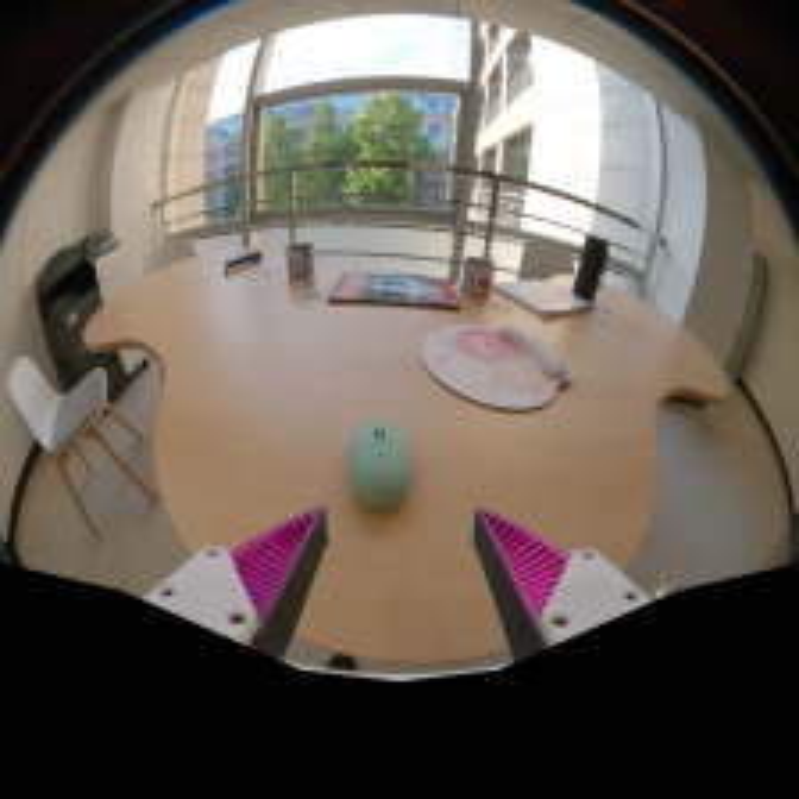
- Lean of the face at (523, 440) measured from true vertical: 90°
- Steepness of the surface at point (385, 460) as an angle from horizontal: 4°
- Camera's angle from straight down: 50°
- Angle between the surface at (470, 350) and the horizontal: 1°
